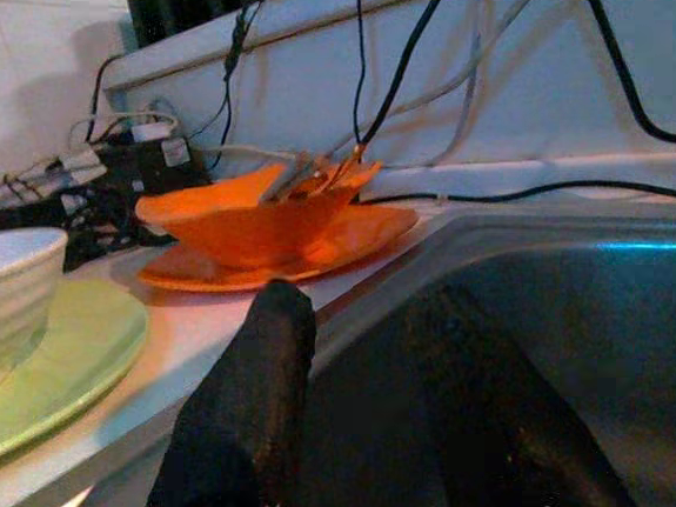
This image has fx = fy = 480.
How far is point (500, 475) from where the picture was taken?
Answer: The camera is 63 millimetres from point (500, 475).
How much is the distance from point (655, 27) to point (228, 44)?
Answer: Approximately 433 millimetres.
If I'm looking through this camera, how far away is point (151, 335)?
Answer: About 279 millimetres from the camera.
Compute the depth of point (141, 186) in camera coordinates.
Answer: I'd say 616 millimetres.
